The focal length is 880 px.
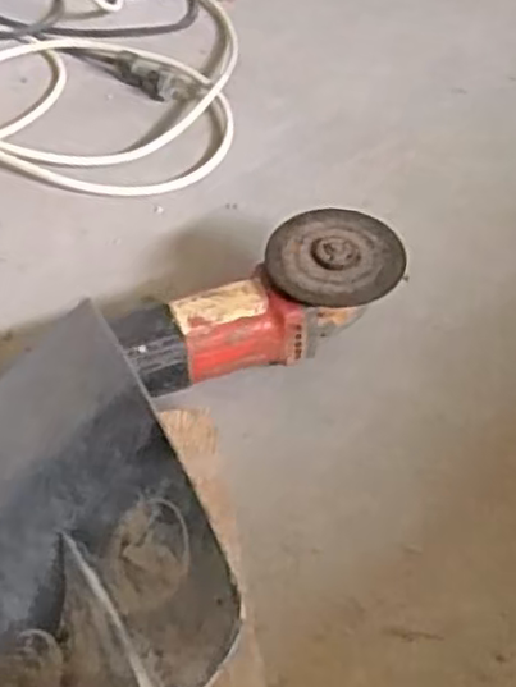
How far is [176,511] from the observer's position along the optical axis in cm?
44.4

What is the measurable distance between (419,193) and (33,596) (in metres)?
0.505

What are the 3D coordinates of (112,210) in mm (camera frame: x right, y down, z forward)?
(-130, -120, 790)

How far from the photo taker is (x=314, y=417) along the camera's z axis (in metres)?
0.641

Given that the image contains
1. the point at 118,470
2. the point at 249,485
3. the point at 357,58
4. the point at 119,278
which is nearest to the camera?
the point at 118,470

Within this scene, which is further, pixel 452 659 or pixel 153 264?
pixel 153 264

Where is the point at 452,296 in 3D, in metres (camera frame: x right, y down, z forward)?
(0.163, -0.040, 0.725)

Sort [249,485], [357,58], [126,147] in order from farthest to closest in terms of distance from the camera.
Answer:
[357,58], [126,147], [249,485]

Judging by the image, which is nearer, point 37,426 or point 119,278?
point 37,426

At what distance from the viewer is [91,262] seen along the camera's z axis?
2.461 ft

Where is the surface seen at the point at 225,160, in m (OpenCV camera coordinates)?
(-0.031, -0.177, 0.841)

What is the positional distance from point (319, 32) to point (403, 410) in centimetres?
55.3

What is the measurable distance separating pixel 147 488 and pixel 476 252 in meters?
0.422

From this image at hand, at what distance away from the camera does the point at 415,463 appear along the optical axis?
2.036ft

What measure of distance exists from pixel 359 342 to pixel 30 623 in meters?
0.315

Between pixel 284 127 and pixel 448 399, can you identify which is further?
pixel 284 127

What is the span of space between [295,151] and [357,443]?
0.349 m

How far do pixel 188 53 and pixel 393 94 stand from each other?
0.808 feet

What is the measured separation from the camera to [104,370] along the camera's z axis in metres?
0.498

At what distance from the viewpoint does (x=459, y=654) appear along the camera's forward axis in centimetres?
53.4

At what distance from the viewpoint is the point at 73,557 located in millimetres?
480

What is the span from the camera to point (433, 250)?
76.3cm

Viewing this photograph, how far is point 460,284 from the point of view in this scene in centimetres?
73.3
